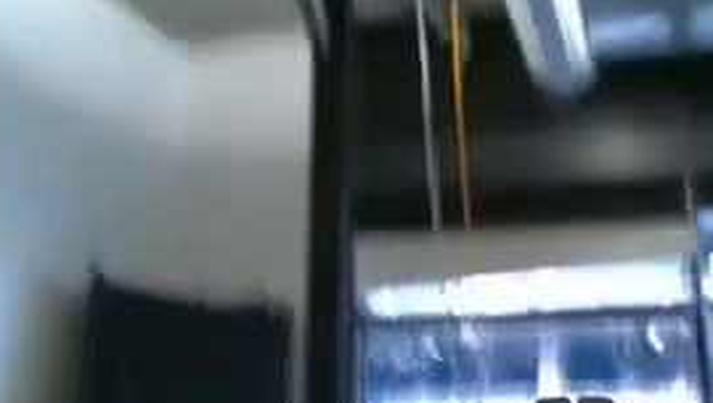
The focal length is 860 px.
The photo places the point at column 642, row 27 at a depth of 6.6 feet.
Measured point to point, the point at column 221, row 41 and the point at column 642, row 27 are 3.3 feet apart.
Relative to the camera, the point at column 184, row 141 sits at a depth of 6.9 feet.
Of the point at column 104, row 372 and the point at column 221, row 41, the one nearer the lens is the point at column 104, row 372.
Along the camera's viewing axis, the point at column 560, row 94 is 7.3 feet out.
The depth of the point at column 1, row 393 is 5.2 feet.
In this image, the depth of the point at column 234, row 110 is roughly 6.8 feet.
